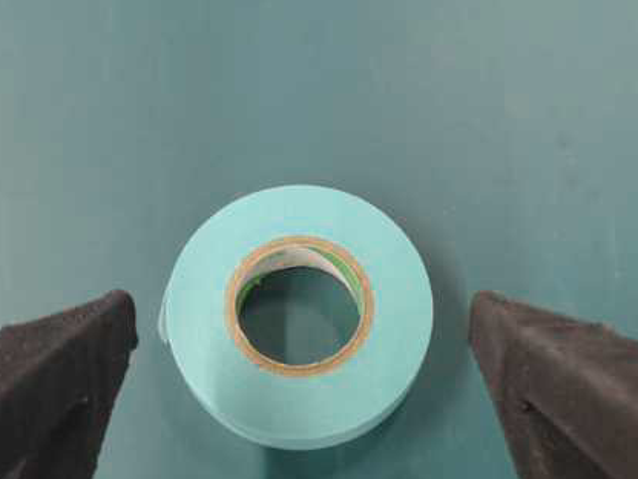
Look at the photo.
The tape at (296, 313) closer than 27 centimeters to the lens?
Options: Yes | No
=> Yes
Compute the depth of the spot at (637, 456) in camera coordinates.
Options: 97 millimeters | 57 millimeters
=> 97 millimeters
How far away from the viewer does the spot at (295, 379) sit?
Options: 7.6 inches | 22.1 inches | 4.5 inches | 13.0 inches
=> 7.6 inches
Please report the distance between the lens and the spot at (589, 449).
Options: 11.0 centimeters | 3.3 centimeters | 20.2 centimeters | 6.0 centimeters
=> 11.0 centimeters
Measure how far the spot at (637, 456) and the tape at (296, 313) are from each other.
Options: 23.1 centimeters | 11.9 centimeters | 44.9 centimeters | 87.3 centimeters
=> 11.9 centimeters
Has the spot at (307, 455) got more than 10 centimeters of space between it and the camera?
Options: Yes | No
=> Yes
